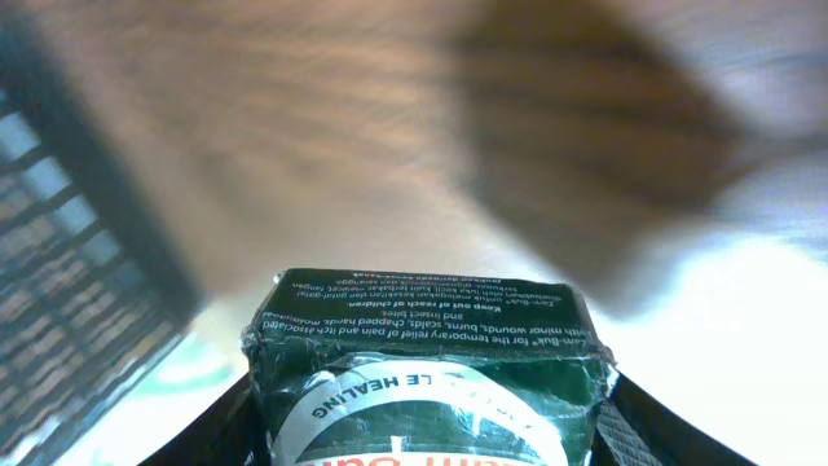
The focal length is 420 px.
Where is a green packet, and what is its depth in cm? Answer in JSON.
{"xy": [421, 369], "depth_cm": 6.6}
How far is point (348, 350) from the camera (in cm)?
6.7
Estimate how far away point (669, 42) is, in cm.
7.1
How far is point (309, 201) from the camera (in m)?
0.19
